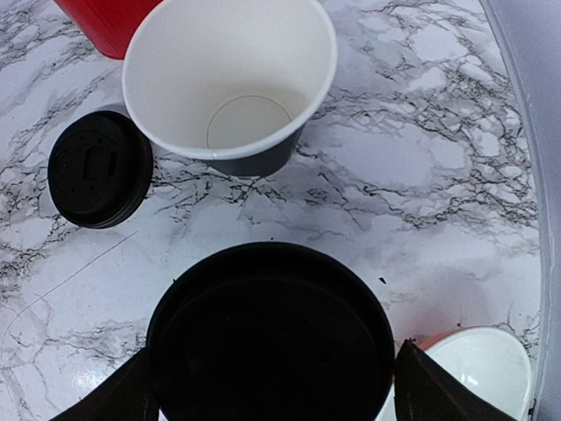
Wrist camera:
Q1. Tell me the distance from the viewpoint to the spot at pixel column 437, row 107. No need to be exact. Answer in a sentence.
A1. The depth of the spot at pixel column 437, row 107 is 0.22 m.

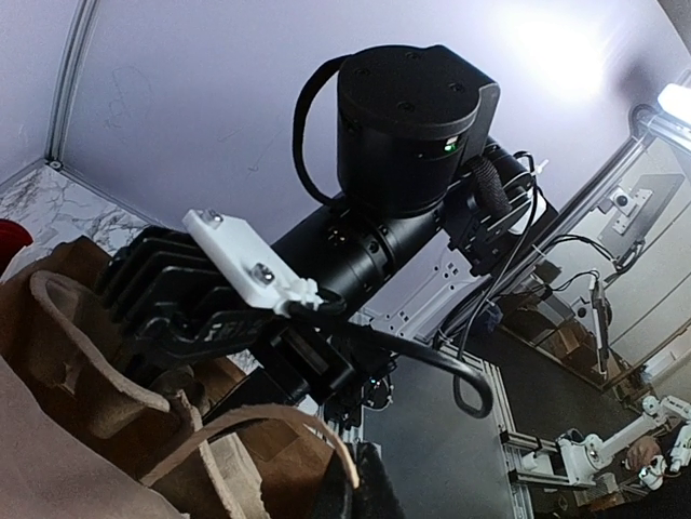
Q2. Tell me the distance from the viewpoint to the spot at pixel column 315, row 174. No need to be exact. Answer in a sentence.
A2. The depth of the spot at pixel column 315, row 174 is 0.65 m.

